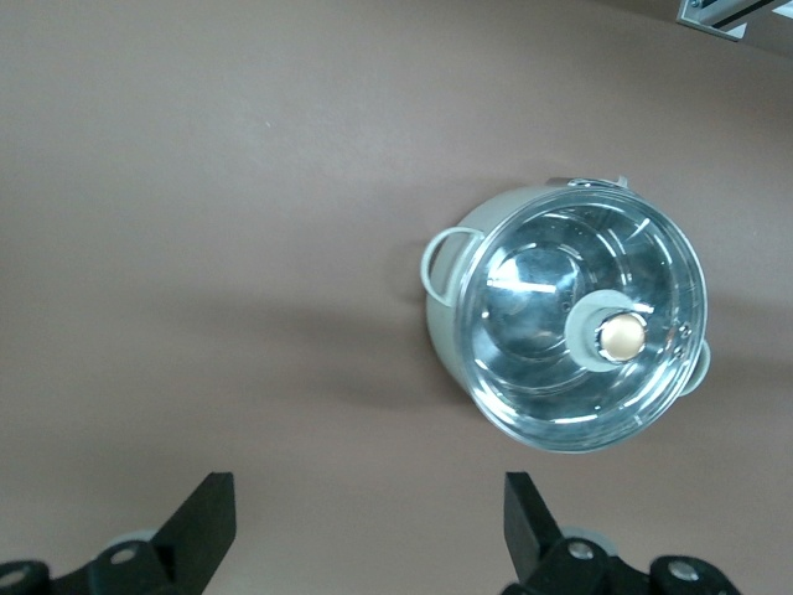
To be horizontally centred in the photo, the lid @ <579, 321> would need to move left.
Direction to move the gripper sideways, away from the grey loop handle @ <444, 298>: left.
